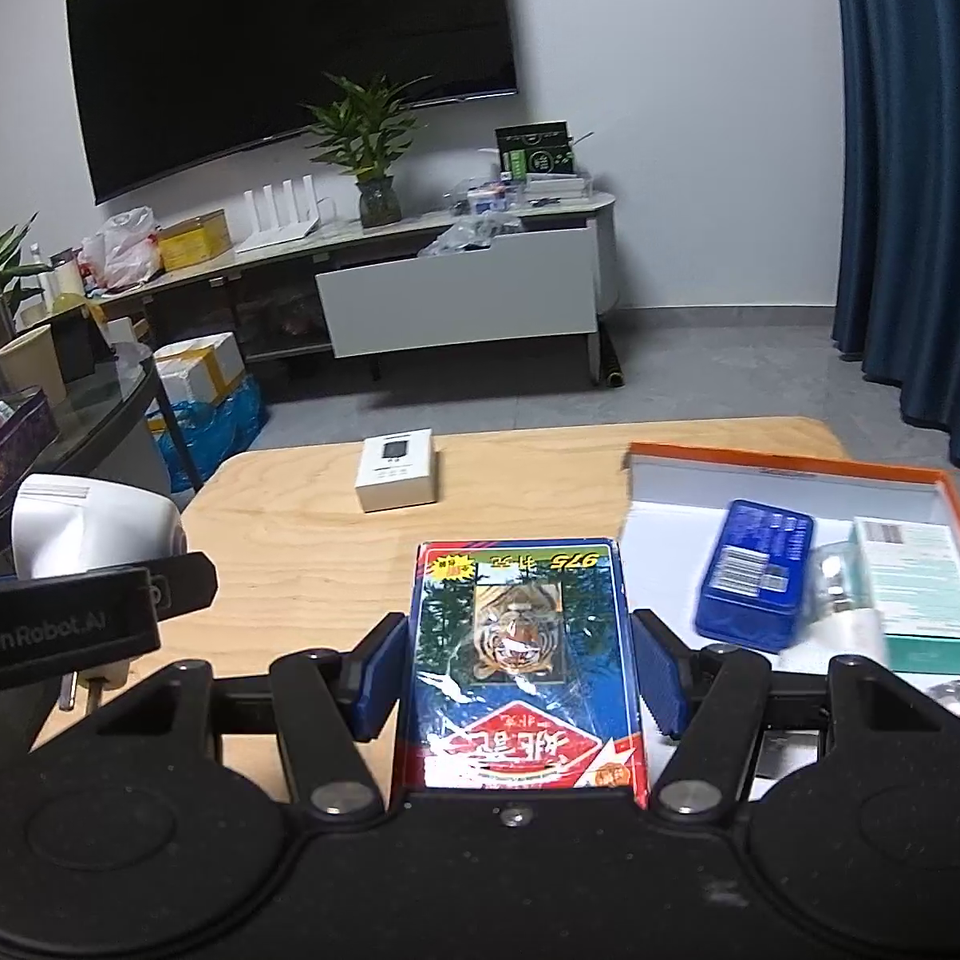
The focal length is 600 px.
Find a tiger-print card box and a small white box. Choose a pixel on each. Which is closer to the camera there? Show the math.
Tiger-print card box: pixel (523, 657), depth ~ 11.5 cm
Small white box: pixel (397, 472), depth ~ 44.3 cm
Comparison: 11.5 < 44.3
Closer: tiger-print card box
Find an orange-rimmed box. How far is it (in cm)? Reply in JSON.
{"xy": [949, 508], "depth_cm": 30.8}
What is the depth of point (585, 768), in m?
0.10
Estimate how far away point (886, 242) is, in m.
1.13
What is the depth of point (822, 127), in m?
1.26
